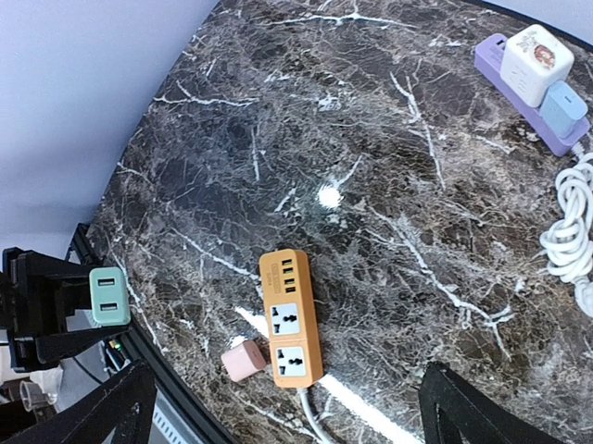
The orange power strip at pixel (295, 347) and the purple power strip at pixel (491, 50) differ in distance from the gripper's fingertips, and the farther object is the purple power strip.
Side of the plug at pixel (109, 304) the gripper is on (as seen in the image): right
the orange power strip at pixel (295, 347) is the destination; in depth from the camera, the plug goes farther
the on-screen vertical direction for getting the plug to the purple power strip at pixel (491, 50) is up
